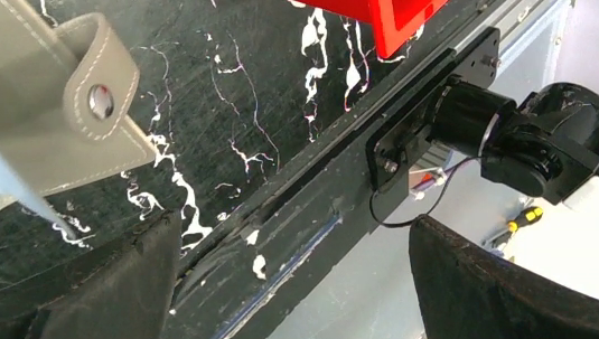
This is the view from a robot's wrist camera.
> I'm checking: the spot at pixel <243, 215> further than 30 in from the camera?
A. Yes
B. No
B
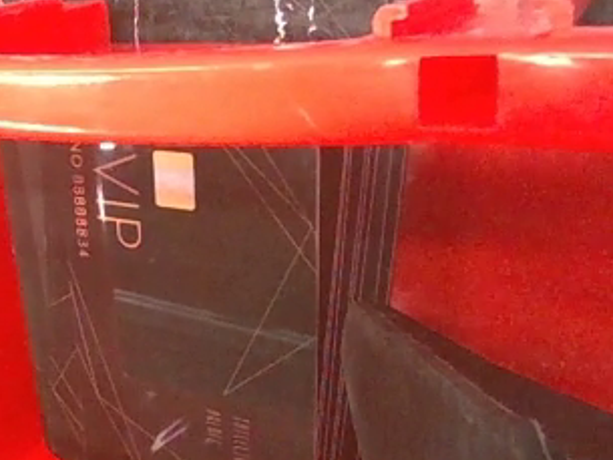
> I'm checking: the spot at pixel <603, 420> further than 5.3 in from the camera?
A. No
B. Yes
A
